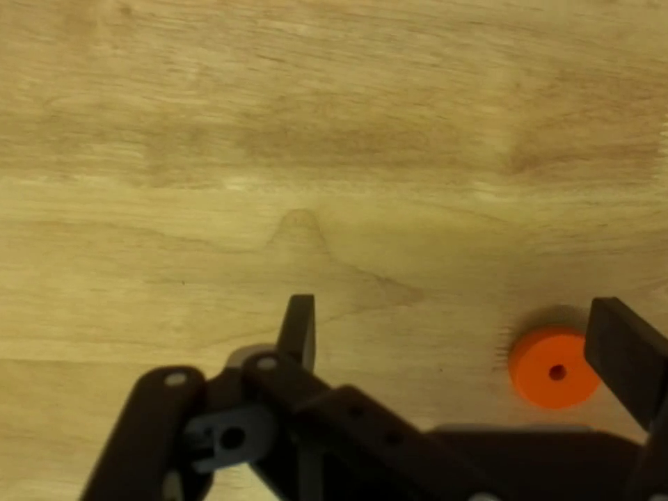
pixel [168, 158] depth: 19.3 centimeters.
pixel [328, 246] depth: 20.1 centimeters.
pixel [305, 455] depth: 9.6 centimeters.
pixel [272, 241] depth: 20.2 centimeters.
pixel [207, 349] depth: 21.7 centimeters.
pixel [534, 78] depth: 17.9 centimeters.
